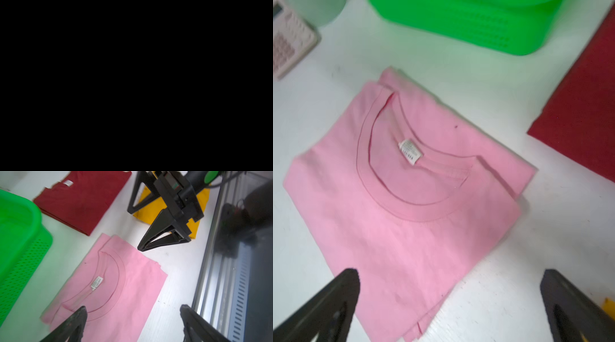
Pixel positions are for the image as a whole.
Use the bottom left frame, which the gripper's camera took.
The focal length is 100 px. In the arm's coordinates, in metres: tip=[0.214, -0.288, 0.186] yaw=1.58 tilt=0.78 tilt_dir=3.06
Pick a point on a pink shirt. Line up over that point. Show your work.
Pink shirt: at (118, 282)
Going straight down, the gripper lands at: (129, 295)
Gap right in the picture ≈ -0.032 m
Gap up in the picture ≈ 0.033 m
Picture right, in the arm's axes = (cos(yaw), sin(yaw)) = (cos(1.58), sin(1.58)) = (-0.009, 1.000)
Picture up, in the arm's axes = (-sin(yaw), cos(yaw)) = (-1.000, -0.009)
Move = gap right × picture right + gap up × picture up = -0.032 × (-0.009, 1.000) + 0.033 × (-1.000, -0.009) = (-0.033, -0.032) m
Target = tip + move = (0.214, -0.288) + (-0.033, -0.032) = (0.181, -0.320) m
Length of the move = √((-0.033)² + (-0.032)²) = 0.046 m
Lined up before the move (within 0.02 m)? 0.046 ≥ 0.02, so no
